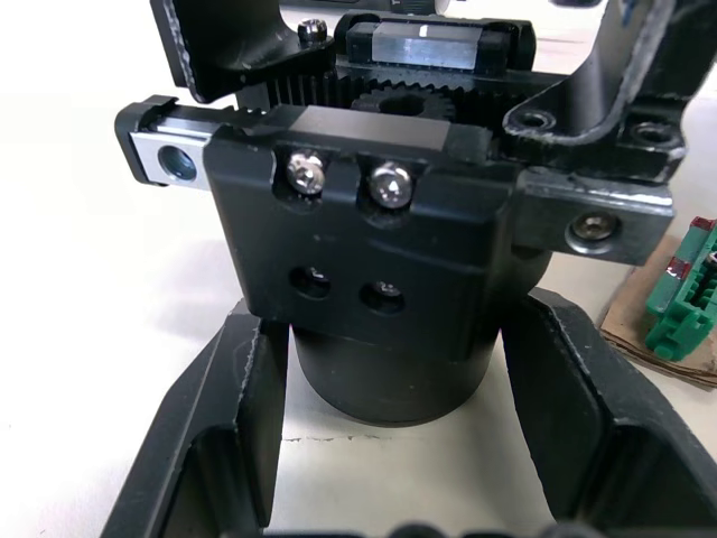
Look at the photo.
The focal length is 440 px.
**Question:** Depth of pixel (147, 305) from the viewer, in millimeters?
**Answer:** 118 mm

**Question:** Camera distance of pixel (44, 368), in millimeters?
**Answer:** 105 mm

**Question:** Which has the lower depth value, pixel (323, 405) or pixel (205, 36)?
**Answer:** Pixel (205, 36)

**Question:** How far is pixel (399, 406) from where the picture was taken, in millimeters?
**Answer:** 83 mm

**Question:** hey which is further back, pixel (77, 415) or pixel (598, 509)
**Answer:** Pixel (77, 415)

